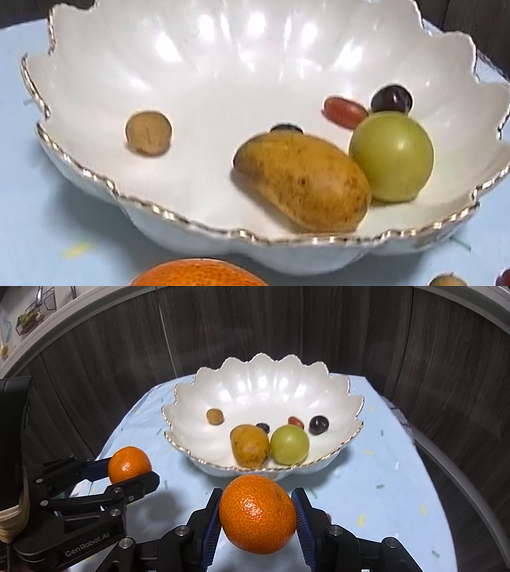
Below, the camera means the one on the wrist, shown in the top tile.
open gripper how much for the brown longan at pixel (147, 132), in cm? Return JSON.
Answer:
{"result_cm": 2.6}
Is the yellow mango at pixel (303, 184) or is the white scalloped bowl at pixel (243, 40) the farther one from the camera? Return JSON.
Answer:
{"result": "white scalloped bowl"}
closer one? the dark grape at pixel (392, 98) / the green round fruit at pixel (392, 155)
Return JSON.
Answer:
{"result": "green round fruit"}
